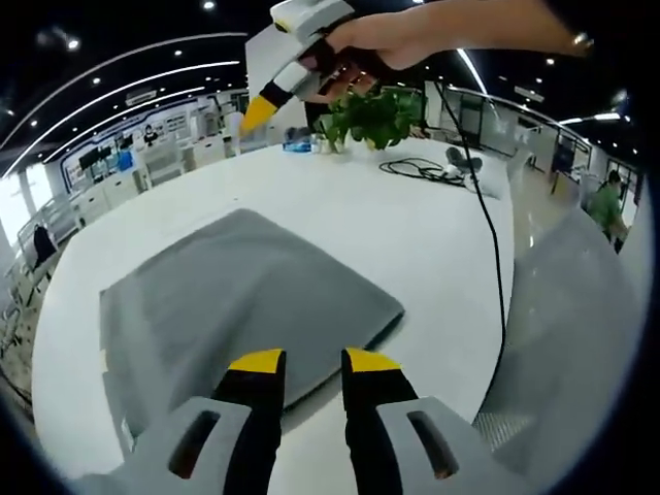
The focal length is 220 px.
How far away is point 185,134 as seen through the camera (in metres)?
4.145

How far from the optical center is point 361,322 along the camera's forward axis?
0.741 ft

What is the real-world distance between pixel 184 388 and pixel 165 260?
255mm

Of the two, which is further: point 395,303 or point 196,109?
point 196,109

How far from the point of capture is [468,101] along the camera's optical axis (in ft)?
13.020

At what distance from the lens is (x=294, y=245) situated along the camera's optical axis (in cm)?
33.4

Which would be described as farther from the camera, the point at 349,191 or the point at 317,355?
the point at 349,191

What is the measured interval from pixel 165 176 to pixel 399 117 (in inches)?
101.17

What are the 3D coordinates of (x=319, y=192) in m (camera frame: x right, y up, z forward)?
(-0.012, 0.146, 0.520)

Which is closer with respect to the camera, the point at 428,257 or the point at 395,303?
the point at 395,303

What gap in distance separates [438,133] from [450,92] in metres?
3.488

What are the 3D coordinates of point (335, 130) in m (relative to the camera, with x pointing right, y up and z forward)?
(0.043, 0.452, 0.723)

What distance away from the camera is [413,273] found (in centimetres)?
28.5

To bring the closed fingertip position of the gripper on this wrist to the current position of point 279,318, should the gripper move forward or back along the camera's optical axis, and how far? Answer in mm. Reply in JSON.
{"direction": "forward", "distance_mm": 112}

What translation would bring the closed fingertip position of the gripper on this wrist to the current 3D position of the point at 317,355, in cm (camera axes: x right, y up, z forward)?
(-0.4, -5.1, 7.4)

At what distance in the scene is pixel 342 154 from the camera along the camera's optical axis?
873 mm

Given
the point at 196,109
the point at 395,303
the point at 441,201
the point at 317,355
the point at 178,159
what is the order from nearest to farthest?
1. the point at 317,355
2. the point at 395,303
3. the point at 441,201
4. the point at 178,159
5. the point at 196,109

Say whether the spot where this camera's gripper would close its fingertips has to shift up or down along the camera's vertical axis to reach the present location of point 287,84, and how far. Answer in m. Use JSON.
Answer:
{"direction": "up", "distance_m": 0.219}

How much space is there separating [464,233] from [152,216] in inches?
31.22

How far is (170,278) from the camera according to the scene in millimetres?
287

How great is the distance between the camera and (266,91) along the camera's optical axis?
17.7cm

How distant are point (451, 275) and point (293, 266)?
228 millimetres

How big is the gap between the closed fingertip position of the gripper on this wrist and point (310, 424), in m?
0.096

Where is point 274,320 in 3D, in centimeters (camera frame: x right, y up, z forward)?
(-5.5, -7.6, 23.3)

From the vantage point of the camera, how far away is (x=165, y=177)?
1982 mm

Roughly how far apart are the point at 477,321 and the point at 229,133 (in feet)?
10.566

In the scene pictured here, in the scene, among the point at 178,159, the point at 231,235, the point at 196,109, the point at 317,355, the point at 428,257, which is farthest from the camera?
the point at 196,109
